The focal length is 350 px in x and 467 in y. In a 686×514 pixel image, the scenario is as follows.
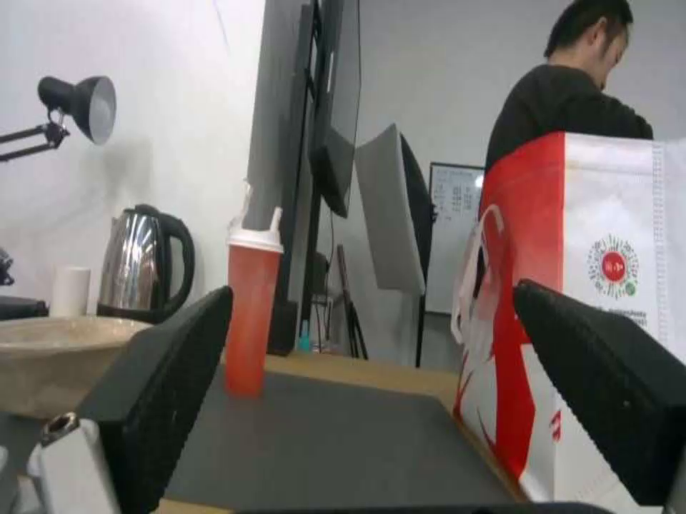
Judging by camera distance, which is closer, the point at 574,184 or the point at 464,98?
the point at 574,184

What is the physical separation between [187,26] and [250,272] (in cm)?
75.4

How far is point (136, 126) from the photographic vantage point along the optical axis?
3.196 ft

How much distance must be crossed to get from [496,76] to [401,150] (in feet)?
6.43

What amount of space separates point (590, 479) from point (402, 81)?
3248mm

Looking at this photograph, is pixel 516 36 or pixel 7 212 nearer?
pixel 7 212

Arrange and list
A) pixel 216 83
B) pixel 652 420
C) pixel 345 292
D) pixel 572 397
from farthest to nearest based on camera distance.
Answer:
pixel 345 292, pixel 216 83, pixel 572 397, pixel 652 420

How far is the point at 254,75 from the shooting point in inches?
38.06

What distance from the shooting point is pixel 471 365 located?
0.49m

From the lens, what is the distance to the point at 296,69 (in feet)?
3.49

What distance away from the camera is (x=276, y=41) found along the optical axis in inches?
42.62

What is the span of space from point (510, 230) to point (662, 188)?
0.455 ft

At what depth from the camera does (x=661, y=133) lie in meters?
2.86

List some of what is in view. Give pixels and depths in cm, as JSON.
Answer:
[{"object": "bag", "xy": [613, 265], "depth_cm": 32.8}, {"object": "cup", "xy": [252, 313], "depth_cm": 52.2}]

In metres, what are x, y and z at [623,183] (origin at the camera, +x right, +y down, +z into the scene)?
(0.275, -0.055, 0.337)

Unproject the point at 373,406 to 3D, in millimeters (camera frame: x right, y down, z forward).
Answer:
(48, 187, 577)

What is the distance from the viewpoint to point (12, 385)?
1.134 feet

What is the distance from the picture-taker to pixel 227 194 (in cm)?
95.8
